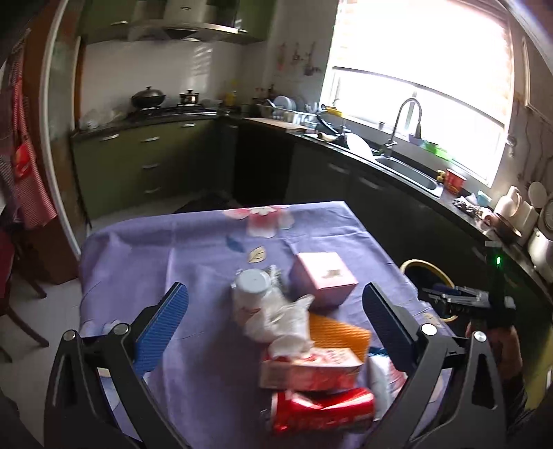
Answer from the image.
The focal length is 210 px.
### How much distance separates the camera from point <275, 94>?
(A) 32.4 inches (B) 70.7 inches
B

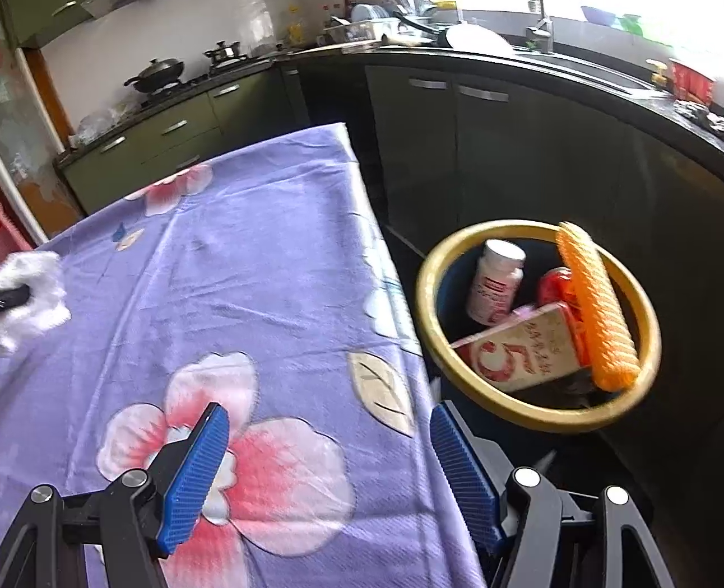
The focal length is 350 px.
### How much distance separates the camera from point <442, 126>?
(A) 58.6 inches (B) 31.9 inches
B

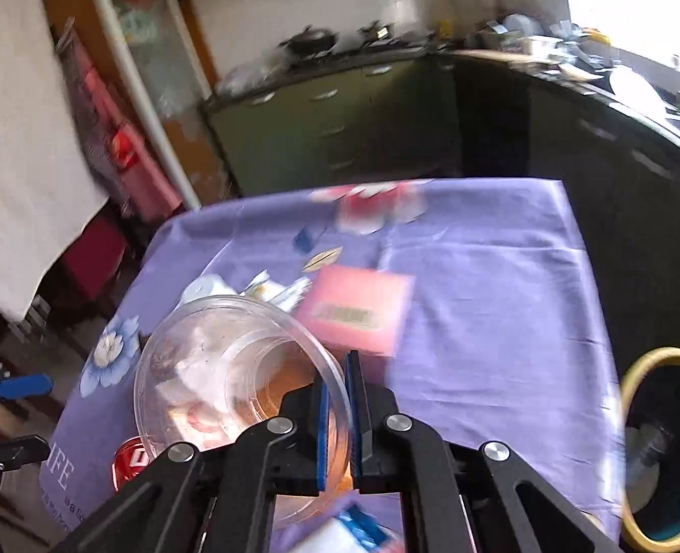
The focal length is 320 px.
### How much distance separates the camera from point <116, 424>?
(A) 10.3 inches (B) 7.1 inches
A

